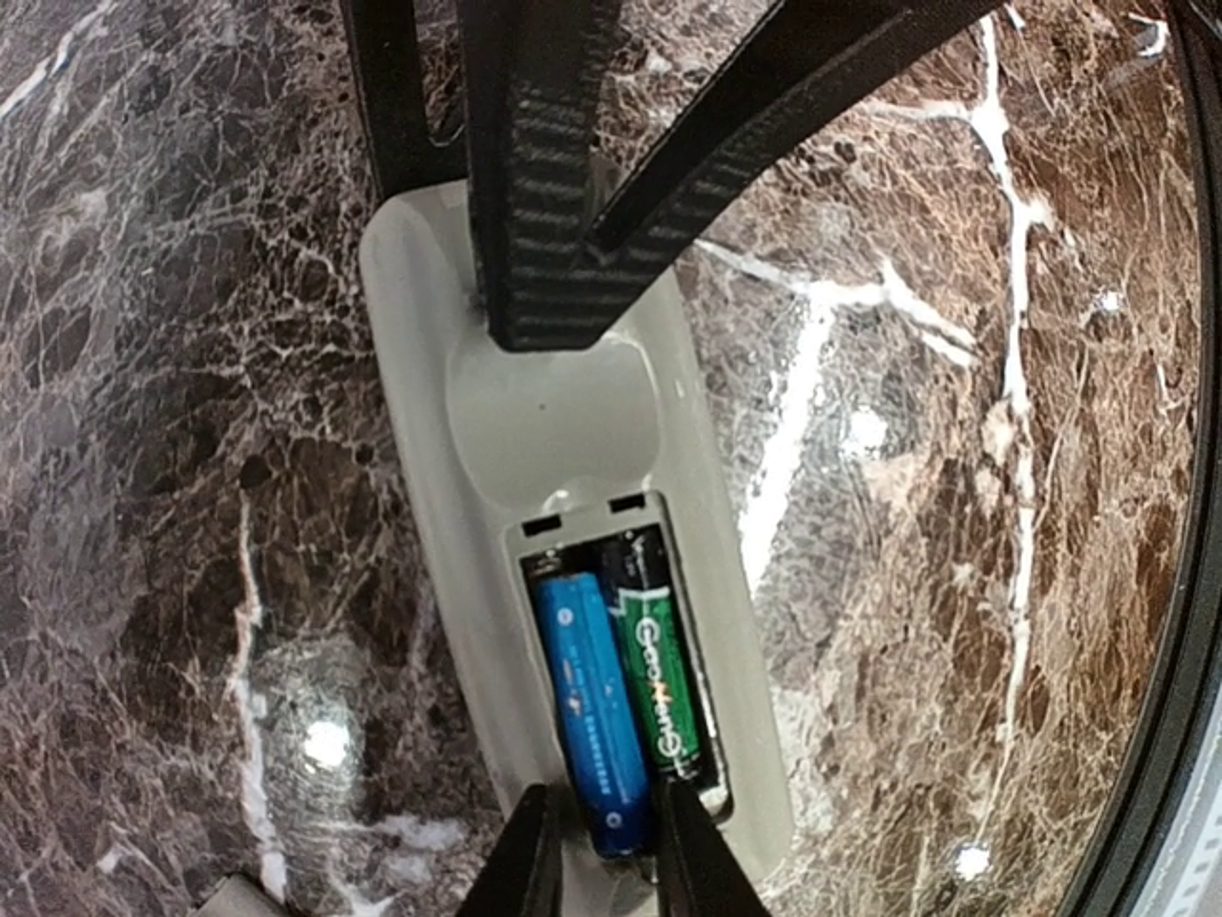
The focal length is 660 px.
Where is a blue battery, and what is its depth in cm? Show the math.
Position in the image: (608, 772)
Opposite edges: (563, 722), (630, 707)
Size in pixels = √((630 − 563)² + (722 − 707)²) = 69 px
Physical size ≈ 1.0 cm
Distance = focal length × physical size / size in pixels = 660 × 1.0 / 69 = 9.6 cm
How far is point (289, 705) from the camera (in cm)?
10.4
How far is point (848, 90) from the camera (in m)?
0.063
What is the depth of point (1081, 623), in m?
0.137
